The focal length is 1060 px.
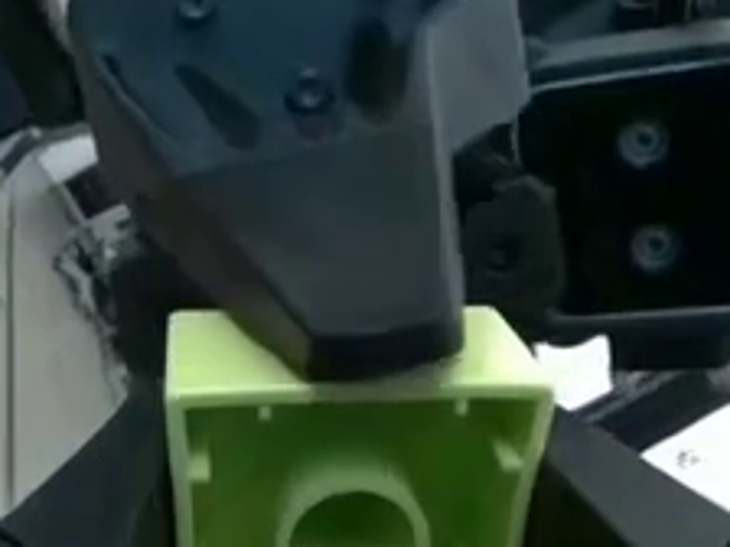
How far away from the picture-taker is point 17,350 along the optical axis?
5108 millimetres

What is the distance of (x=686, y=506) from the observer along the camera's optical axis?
0.082 meters

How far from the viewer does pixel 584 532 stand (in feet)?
0.263

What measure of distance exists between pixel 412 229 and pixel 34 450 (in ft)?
16.484

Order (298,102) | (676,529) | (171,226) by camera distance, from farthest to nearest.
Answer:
(298,102) > (171,226) > (676,529)

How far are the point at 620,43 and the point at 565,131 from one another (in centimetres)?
1.8

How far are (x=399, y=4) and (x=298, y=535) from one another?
69mm

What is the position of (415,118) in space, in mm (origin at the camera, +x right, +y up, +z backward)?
(5, 15, -106)

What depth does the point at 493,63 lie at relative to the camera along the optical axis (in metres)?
0.137

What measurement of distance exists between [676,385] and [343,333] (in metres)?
0.610

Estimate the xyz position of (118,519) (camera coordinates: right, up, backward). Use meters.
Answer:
(-0.018, -0.018, -0.075)

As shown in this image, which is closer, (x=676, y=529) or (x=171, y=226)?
(x=676, y=529)

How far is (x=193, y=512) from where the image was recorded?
8.7 cm

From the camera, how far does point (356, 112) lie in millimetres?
113

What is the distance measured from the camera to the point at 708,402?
66.5 centimetres

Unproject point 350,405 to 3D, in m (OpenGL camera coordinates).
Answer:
(-0.002, -0.011, -0.090)

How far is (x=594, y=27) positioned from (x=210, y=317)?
15.3cm

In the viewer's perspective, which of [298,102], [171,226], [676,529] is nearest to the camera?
[676,529]

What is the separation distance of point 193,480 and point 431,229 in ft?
0.095

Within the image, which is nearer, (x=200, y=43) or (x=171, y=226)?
(x=171, y=226)

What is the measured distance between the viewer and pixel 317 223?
93mm

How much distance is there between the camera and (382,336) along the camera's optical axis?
0.082 m
